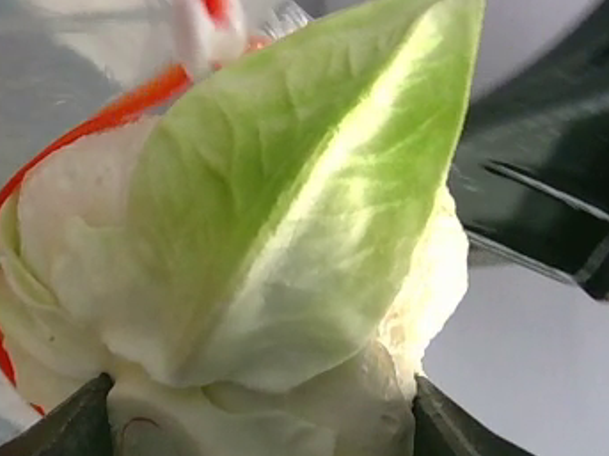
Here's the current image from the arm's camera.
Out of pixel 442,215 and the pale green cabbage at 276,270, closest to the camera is the pale green cabbage at 276,270.
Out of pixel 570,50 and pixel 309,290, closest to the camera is pixel 309,290.
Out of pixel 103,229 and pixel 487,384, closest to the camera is pixel 103,229.
